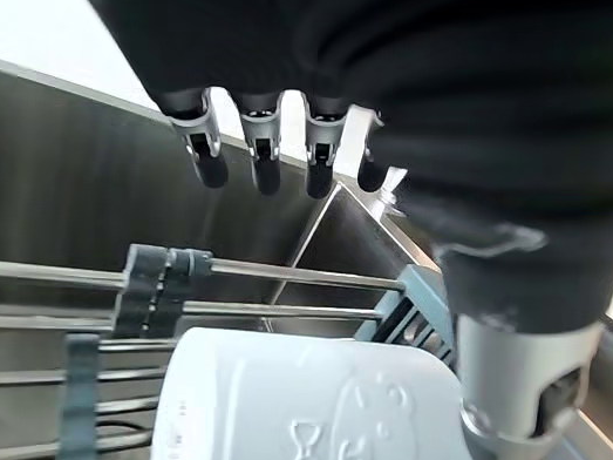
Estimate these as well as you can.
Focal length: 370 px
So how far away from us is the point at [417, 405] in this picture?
about 5.1 in
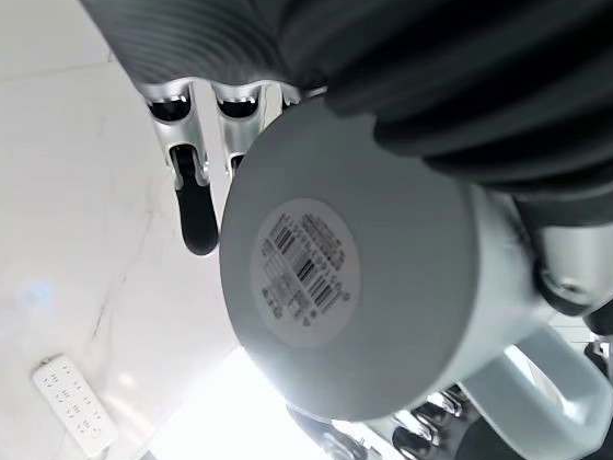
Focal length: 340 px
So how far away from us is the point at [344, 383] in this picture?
about 3.3 in
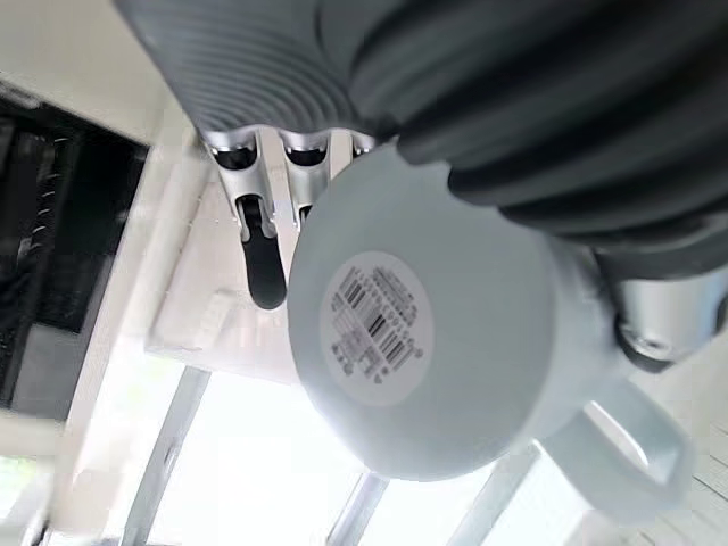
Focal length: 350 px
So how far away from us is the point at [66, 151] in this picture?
about 23.1 in
